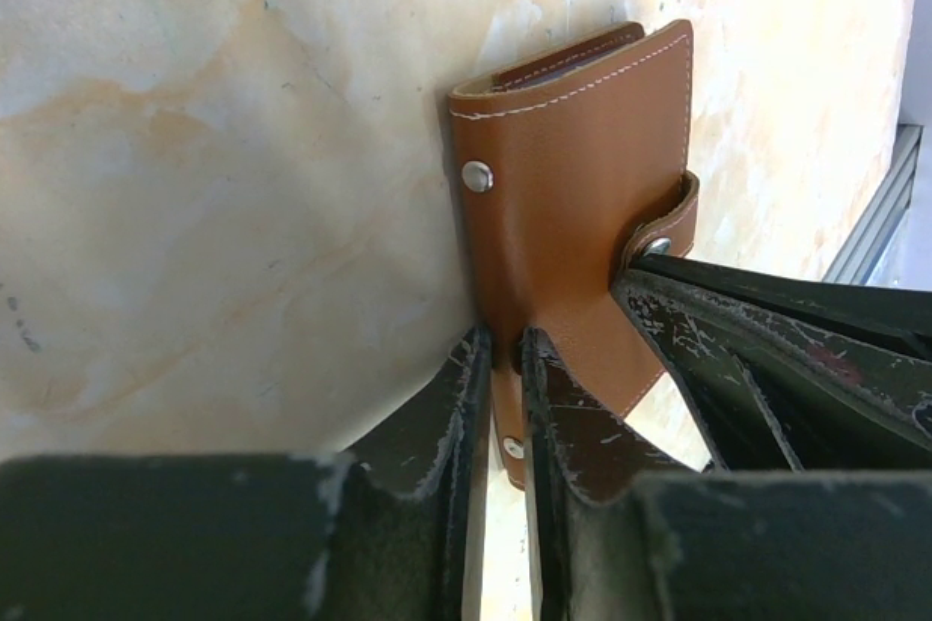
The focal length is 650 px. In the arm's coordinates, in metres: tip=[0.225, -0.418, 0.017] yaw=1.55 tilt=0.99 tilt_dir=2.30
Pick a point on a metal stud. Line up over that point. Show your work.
Metal stud: pixel (477, 175)
Spot straight below the gripper: (503, 343)
Error right in the picture ~ -0.011 m
Error up in the picture ~ 0.040 m
Picture right, in the arm's axes = (cos(yaw), sin(yaw)) = (cos(1.55), sin(1.55)) = (0.021, 1.000)
Picture up, in the arm's axes = (-sin(yaw), cos(yaw)) = (-1.000, 0.021)
Move = error right * picture right + error up * picture up = -0.011 * (0.021, 1.000) + 0.040 * (-1.000, 0.021) = (-0.040, -0.010) m
Target = tip + move = (0.225, -0.418) + (-0.040, -0.010) = (0.185, -0.428) m
Distance to move = sqrt((-0.040)**2 + (-0.010)**2) = 0.041 m
Lined up to begin with (within 0.02 m)? 0.041 >= 0.02, so no
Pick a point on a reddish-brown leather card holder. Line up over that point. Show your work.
Reddish-brown leather card holder: pixel (570, 122)
Spot straight below the gripper: (503, 343)
Error right in the picture ~ 0.010 m
Error up in the picture ~ 0.049 m
Picture right, in the arm's axes = (cos(yaw), sin(yaw)) = (cos(1.55), sin(1.55)) = (0.021, 1.000)
Picture up, in the arm's axes = (-sin(yaw), cos(yaw)) = (-1.000, 0.021)
Move = error right * picture right + error up * picture up = 0.010 * (0.021, 1.000) + 0.049 * (-1.000, 0.021) = (-0.049, 0.011) m
Target = tip + move = (0.225, -0.418) + (-0.049, 0.011) = (0.176, -0.407) m
Distance to move = sqrt((-0.049)**2 + 0.011**2) = 0.050 m
Lined up to begin with (within 0.02 m)? 0.050 >= 0.02, so no
